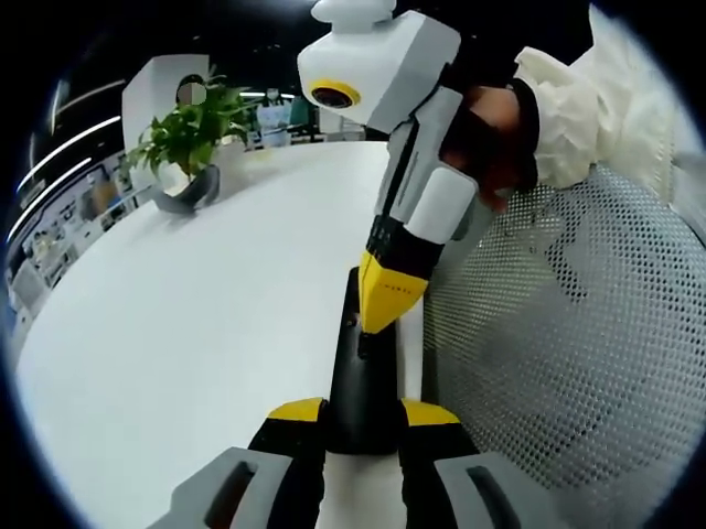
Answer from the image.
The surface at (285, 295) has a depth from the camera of 19.6 centimetres.
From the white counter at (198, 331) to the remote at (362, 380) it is 14.9 centimetres.
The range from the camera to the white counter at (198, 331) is 16.1 centimetres.
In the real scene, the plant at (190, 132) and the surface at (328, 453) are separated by 60.1 centimetres, point to point.
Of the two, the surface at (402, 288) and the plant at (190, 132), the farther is the plant at (190, 132).
